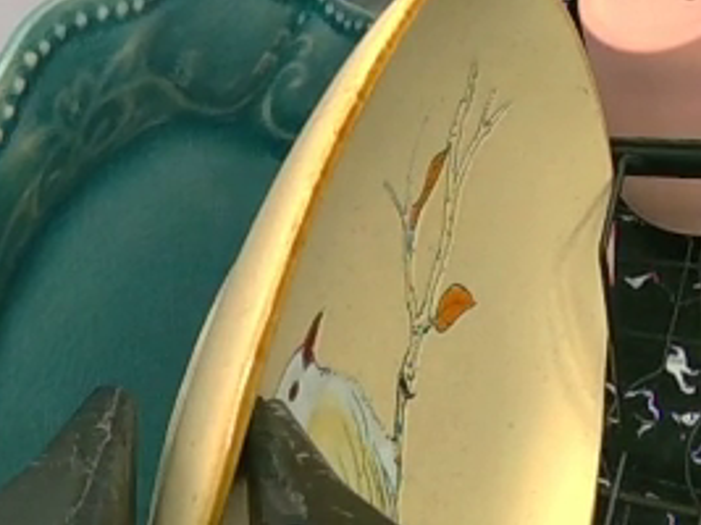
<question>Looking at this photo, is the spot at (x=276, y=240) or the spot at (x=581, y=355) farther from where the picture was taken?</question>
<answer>The spot at (x=581, y=355) lies farther out.</answer>
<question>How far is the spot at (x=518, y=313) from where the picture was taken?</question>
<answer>Estimated at 24.6 cm.</answer>
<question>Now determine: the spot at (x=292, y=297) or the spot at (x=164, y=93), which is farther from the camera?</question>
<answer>Farther: the spot at (x=164, y=93)</answer>
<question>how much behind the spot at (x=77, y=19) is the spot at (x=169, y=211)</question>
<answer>About 4.2 cm.</answer>
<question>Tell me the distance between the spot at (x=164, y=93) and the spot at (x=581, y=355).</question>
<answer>I get 13.2 cm.</answer>
